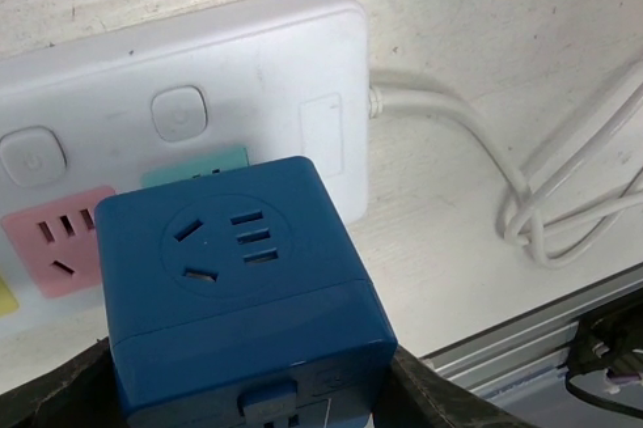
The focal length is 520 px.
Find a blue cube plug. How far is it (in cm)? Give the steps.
Pixel: (252, 335)
Endpoints: (111, 347), (373, 289)
Apparent size = sqrt((373 - 111)^2 + (347 - 289)^2) = 268 px
Real size: about 5.8 cm
Depth = focal length * real size / apparent size = 520 * 5.8 / 268 = 11.3 cm
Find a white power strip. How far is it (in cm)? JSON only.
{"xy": [16, 143], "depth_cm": 13.5}
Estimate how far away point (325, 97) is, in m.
0.158
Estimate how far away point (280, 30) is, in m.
0.141
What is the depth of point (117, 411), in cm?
12.3
